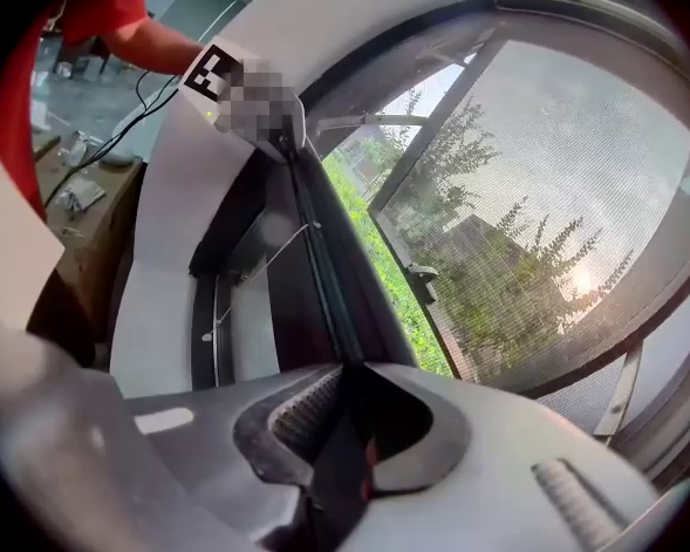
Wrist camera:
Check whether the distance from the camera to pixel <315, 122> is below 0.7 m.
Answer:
Yes.
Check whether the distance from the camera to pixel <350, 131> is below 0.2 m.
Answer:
No.
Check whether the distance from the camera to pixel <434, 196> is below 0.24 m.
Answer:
No.
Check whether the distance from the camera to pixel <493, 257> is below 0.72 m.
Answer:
Yes.
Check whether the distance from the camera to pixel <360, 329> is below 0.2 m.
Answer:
Yes.
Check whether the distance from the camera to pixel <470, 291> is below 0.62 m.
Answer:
Yes.
